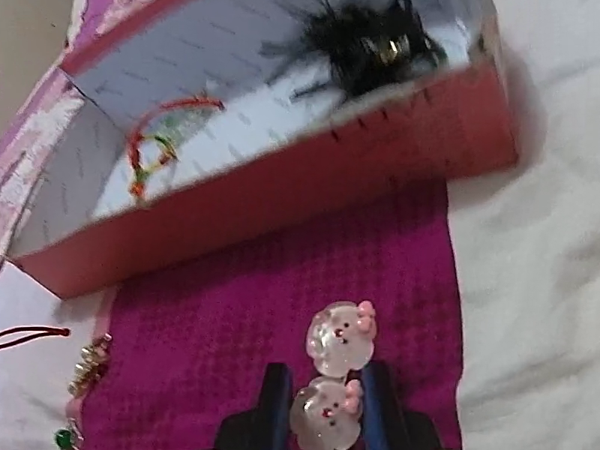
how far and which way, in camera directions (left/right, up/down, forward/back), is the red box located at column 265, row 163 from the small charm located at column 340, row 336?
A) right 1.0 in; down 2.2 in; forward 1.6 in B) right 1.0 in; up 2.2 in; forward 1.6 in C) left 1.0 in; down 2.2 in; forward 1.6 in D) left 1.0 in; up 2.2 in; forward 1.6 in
D
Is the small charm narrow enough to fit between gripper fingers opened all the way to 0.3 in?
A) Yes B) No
B
